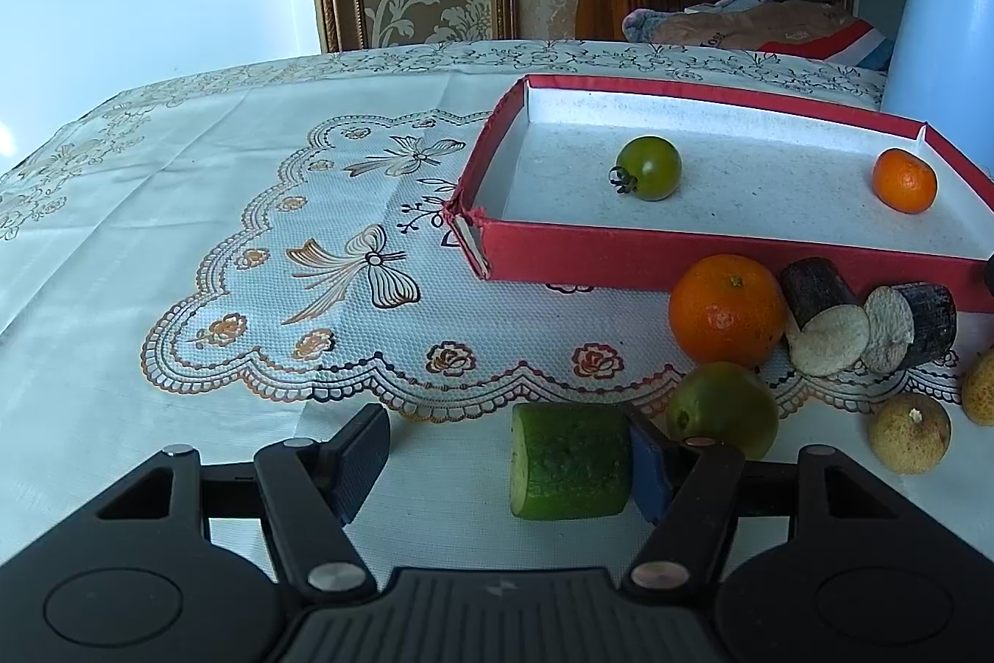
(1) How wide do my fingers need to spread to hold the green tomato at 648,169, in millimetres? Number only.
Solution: 35
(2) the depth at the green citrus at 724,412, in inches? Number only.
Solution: 5.6
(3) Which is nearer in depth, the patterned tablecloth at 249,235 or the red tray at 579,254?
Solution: red tray
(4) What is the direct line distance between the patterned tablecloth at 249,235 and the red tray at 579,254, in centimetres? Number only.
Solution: 17.5
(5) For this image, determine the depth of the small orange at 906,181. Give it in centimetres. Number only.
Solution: 25.8
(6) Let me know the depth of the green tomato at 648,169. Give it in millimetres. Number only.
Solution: 266
